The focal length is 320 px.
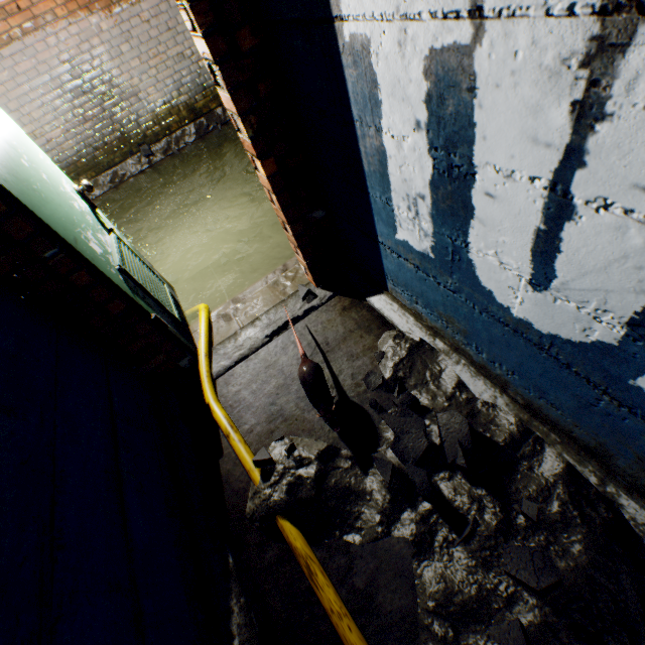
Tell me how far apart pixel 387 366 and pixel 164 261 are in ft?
12.3

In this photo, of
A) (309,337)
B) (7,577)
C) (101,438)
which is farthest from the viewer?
(309,337)

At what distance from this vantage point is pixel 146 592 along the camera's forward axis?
1.19 metres

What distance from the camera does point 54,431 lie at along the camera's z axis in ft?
4.17

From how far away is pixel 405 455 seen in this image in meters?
1.62

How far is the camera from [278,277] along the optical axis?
2830mm

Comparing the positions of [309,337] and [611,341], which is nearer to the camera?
[611,341]

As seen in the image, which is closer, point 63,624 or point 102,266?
point 63,624

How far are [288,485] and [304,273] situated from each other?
160cm

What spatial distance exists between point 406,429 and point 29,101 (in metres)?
6.43

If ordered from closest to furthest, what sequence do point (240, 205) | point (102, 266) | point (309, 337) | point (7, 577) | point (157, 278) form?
1. point (7, 577)
2. point (102, 266)
3. point (309, 337)
4. point (157, 278)
5. point (240, 205)

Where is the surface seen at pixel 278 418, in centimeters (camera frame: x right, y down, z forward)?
(-28, 61, 205)

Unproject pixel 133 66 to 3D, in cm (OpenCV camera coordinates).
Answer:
(-282, -382, 480)

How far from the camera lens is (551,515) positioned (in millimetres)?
1337

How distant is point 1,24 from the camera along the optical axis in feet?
13.0

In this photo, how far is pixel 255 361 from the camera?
2.38 metres

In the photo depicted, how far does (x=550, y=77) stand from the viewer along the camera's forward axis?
67cm

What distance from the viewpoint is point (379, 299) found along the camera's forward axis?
2270mm

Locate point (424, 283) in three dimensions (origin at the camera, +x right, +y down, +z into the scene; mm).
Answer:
(533, -202, 1680)

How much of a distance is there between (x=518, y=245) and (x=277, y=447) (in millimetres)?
1582

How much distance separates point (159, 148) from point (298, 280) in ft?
15.0

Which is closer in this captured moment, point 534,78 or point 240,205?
point 534,78

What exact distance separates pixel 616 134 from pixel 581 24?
8.2 inches
